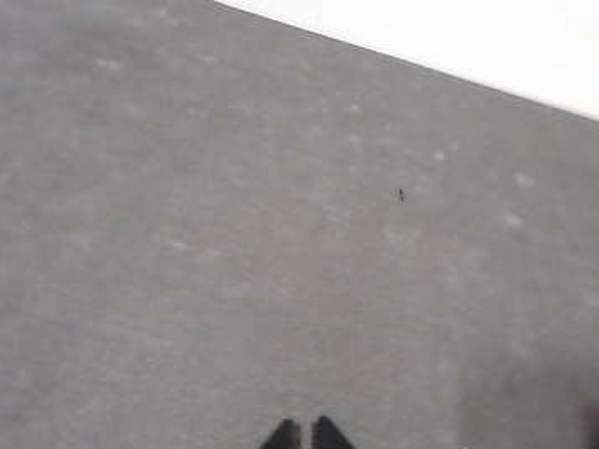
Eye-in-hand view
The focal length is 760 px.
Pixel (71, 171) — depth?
Looks like 0.391 m.

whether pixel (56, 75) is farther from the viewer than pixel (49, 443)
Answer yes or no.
yes

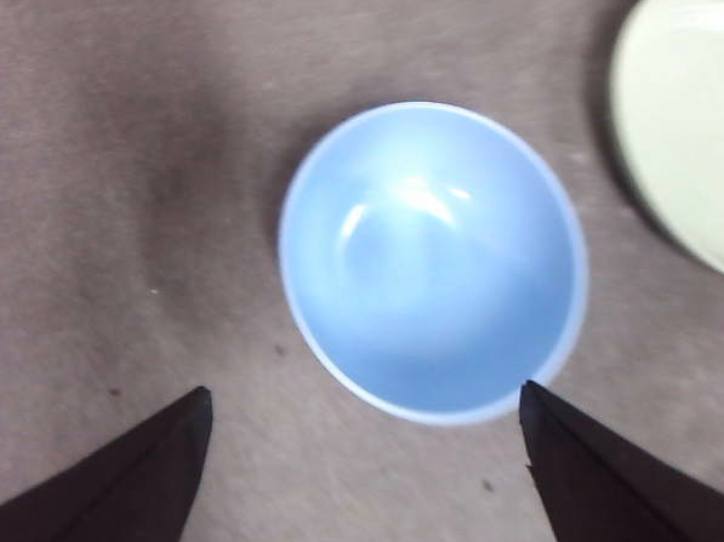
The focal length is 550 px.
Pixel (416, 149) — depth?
Looks like 0.262 m.

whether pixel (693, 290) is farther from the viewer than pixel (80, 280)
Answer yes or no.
yes

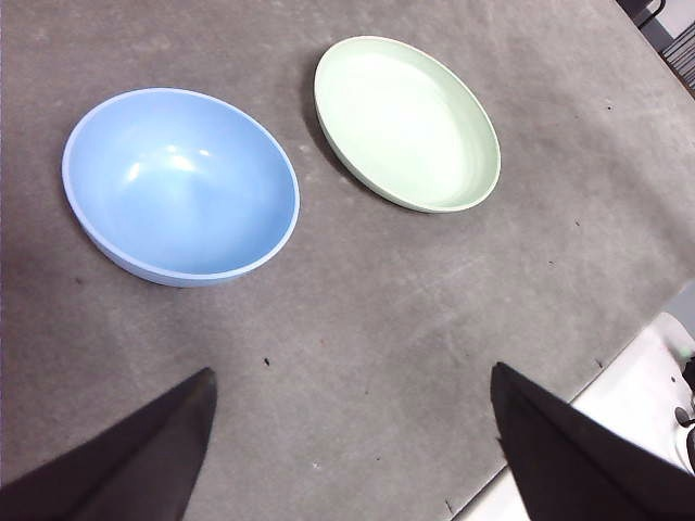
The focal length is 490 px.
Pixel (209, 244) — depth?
Looks like 0.331 m.

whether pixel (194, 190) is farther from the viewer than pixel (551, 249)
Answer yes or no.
no

